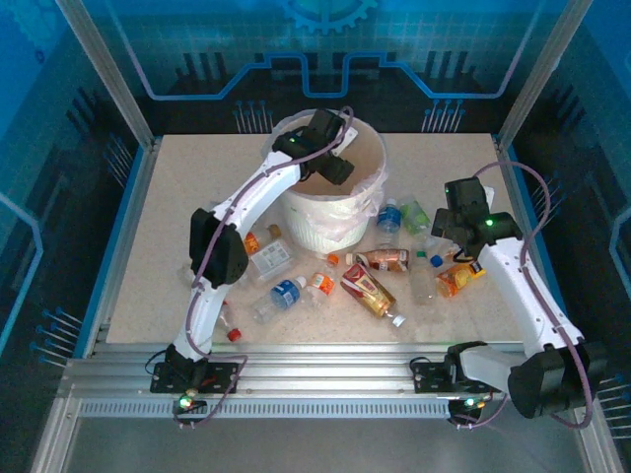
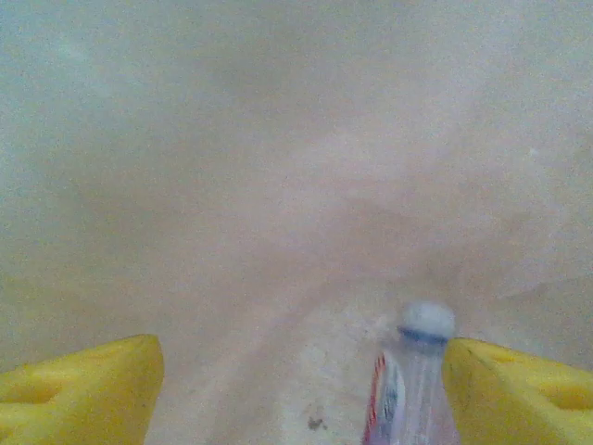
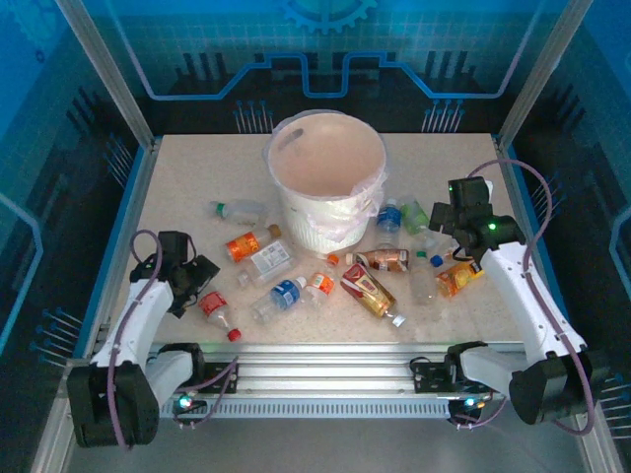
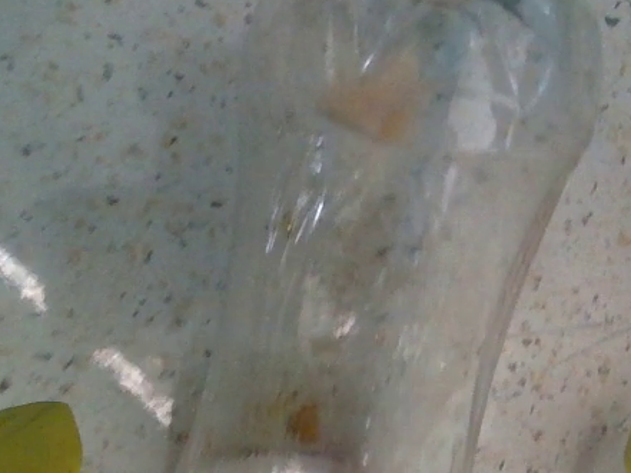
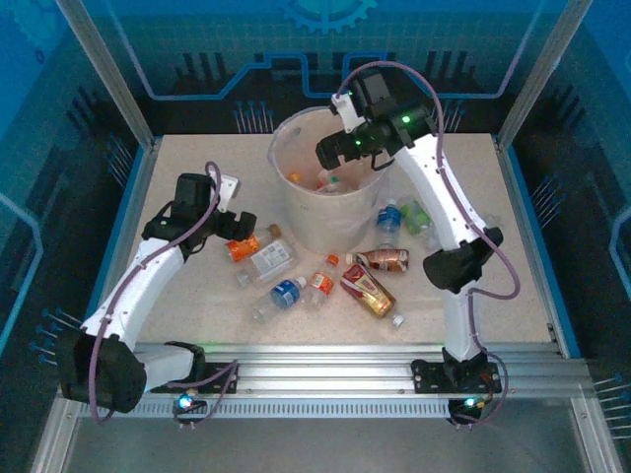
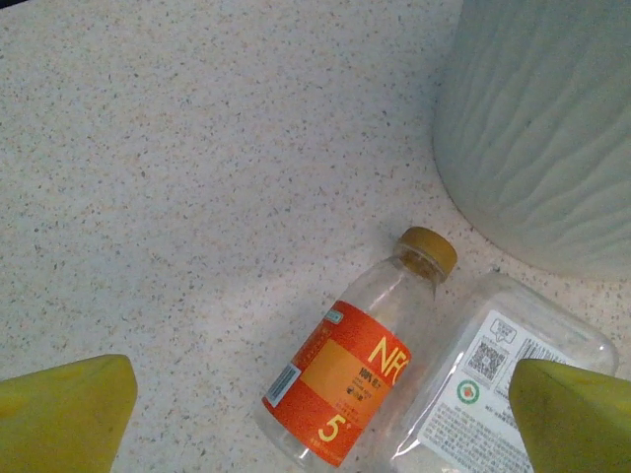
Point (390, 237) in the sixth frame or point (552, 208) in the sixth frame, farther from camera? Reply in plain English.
Point (390, 237) in the sixth frame lies farther out.
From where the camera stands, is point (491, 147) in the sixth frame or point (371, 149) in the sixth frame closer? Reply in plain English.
Should be point (491, 147) in the sixth frame.
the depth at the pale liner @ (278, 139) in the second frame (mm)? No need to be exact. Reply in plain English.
The pale liner @ (278, 139) in the second frame sits about 311 millimetres away.
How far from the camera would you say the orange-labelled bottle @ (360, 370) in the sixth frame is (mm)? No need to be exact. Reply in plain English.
Its depth is about 210 millimetres.
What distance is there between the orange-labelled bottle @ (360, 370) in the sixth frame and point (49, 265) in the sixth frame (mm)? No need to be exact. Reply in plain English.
Straight line: 262 millimetres.
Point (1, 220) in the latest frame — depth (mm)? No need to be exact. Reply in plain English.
The camera is 322 millimetres from point (1, 220) in the latest frame.
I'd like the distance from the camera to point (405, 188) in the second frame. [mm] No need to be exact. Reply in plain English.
About 278 millimetres from the camera.
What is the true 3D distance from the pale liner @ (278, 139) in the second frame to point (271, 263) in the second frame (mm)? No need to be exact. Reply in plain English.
It comes to 107 millimetres.
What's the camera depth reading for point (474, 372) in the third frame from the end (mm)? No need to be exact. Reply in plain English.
Approximately 151 millimetres.
